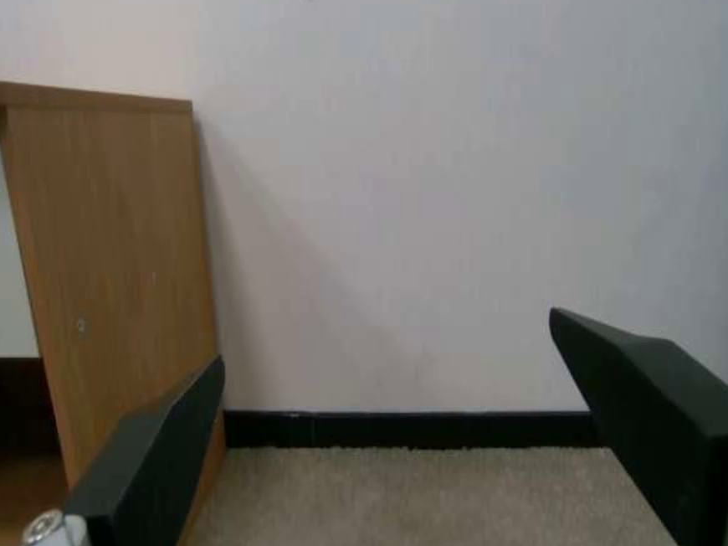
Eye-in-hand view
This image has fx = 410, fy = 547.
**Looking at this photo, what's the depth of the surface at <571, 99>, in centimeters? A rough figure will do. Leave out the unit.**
56

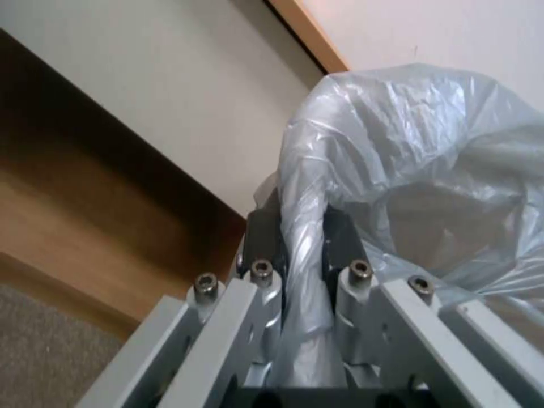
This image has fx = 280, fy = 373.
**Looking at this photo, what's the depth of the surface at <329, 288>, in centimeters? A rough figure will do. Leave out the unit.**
10

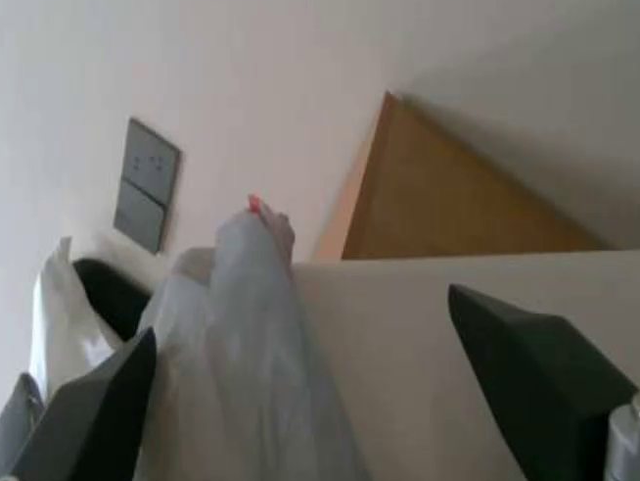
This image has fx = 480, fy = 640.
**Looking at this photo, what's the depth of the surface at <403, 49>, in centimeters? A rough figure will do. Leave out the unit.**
58

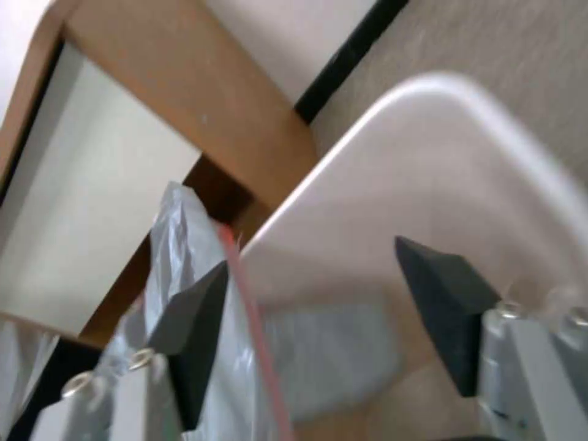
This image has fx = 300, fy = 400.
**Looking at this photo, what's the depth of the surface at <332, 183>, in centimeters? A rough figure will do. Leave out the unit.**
19

